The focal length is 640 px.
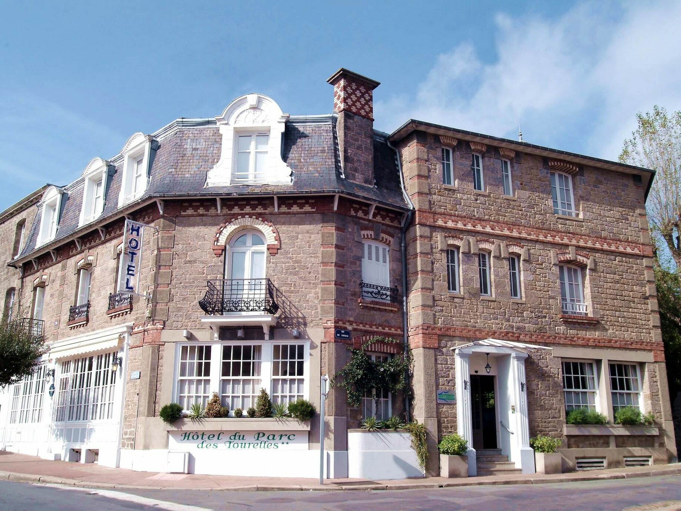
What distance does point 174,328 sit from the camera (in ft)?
55.8

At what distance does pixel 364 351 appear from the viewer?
670 inches

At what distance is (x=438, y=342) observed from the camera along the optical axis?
17584mm

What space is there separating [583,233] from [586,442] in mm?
6594

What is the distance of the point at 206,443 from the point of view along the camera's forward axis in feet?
52.7

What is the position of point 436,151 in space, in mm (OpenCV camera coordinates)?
(2921, -3140, 19285)

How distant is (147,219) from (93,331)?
12.9ft

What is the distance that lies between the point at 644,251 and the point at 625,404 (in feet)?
17.4

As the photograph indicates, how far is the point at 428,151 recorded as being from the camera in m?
19.2

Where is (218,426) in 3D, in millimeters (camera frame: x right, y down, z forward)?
(-3070, 4300, 16046)

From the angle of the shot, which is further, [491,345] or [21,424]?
[21,424]

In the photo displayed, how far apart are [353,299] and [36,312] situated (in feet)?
41.4

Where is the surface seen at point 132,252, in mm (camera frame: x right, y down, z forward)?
(-5631, -86, 17289)

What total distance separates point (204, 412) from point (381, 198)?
7494 millimetres

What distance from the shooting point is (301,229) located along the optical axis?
57.3 ft

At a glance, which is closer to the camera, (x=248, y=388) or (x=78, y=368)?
(x=248, y=388)

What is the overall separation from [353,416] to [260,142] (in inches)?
322

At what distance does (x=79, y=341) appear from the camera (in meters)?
19.7

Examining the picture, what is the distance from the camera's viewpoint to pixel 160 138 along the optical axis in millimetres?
20055

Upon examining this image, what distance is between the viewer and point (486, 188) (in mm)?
19723

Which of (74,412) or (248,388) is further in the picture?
(74,412)
